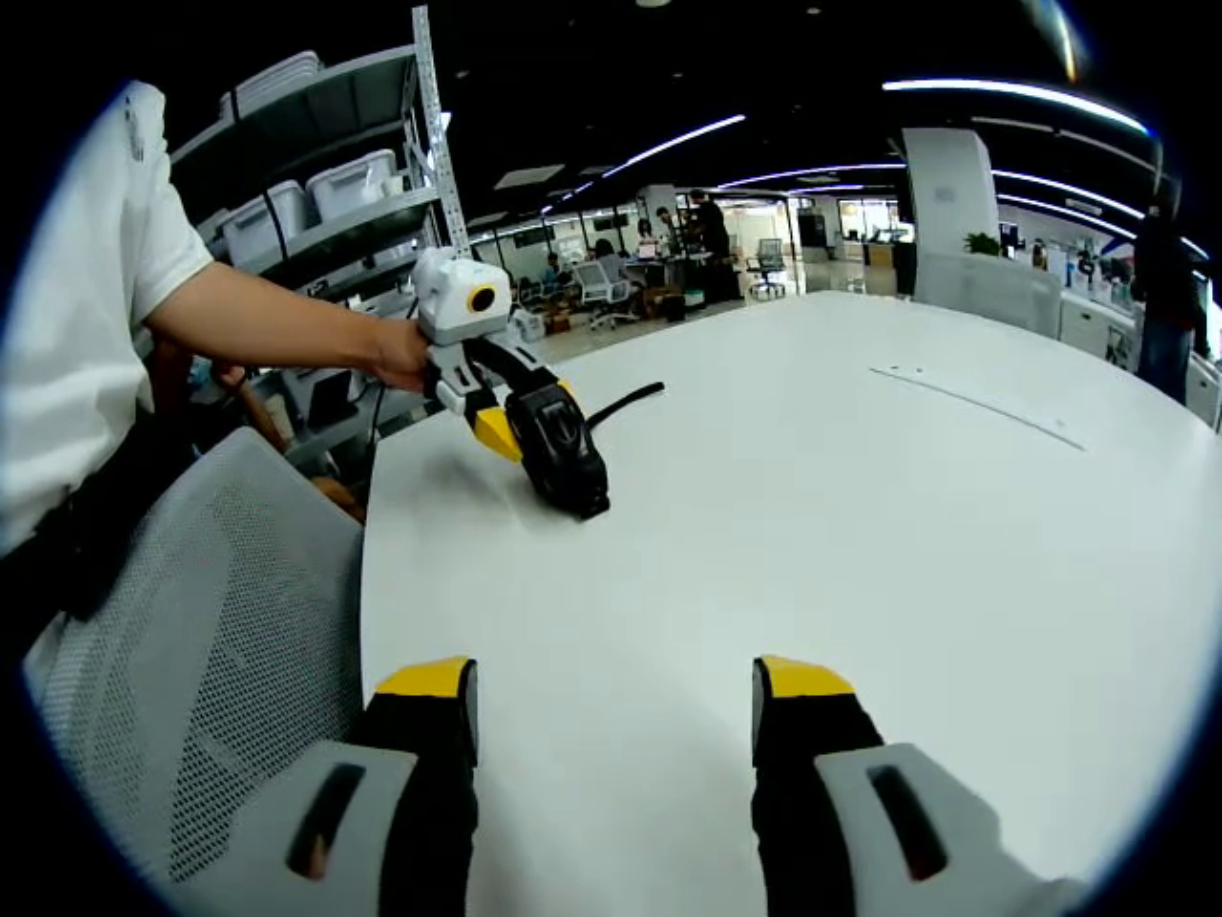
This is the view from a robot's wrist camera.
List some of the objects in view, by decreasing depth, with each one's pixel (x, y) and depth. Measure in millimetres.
- gray mesh chair: [770, 258], 4996 mm
- white office chair: [598, 291], 4764 mm

